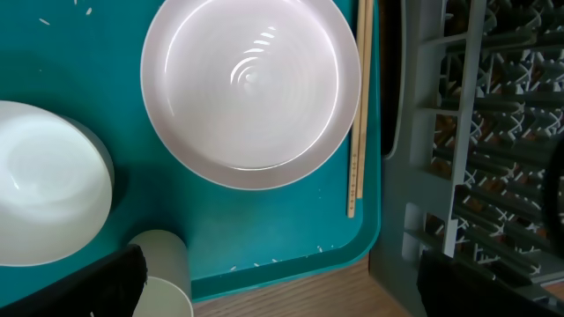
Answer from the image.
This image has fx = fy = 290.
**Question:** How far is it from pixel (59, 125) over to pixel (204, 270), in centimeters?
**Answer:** 18.7

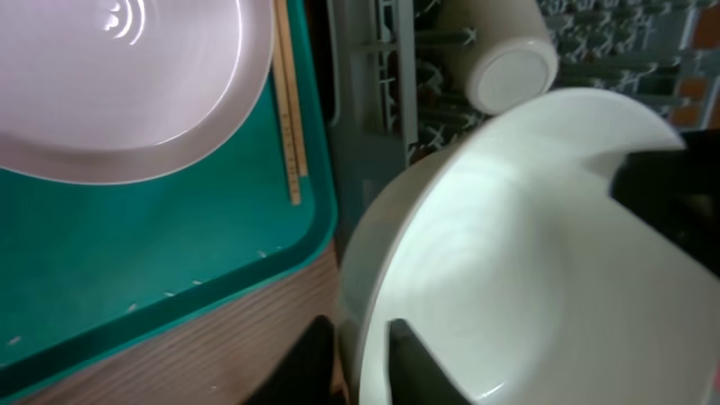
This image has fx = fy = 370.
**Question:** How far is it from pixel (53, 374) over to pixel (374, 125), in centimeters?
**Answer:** 26.1

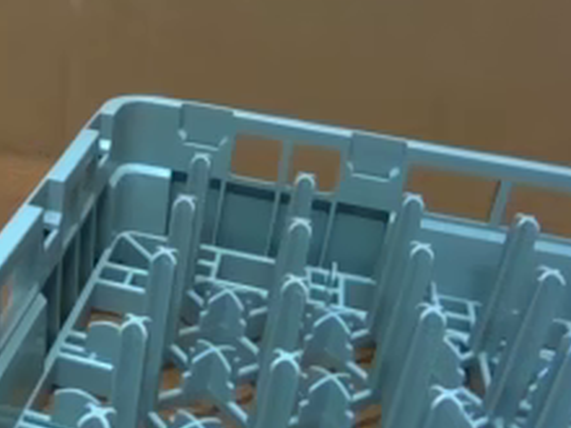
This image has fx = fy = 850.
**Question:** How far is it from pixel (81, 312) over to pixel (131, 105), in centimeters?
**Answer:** 12.4

